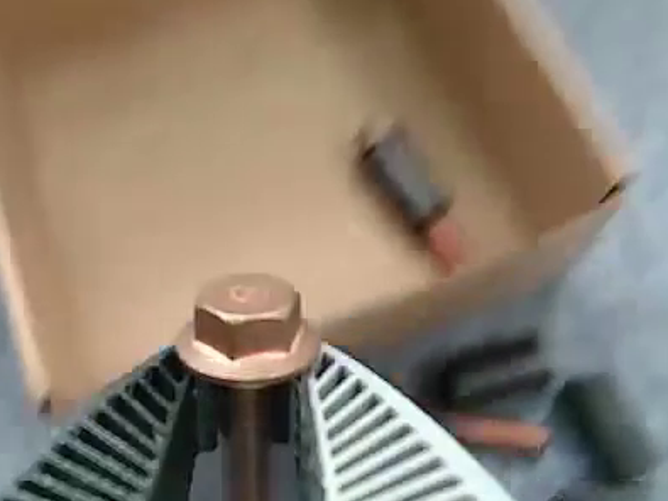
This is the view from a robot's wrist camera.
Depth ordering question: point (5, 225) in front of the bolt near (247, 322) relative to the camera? No
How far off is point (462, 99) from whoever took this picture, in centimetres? Roughly 31.8 centimetres
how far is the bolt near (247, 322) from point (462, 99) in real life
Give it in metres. Roughly 0.236 metres
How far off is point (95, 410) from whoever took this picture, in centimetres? Roughly 10.1 centimetres
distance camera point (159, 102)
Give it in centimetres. Roughly 32.1 centimetres
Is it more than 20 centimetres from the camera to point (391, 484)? No
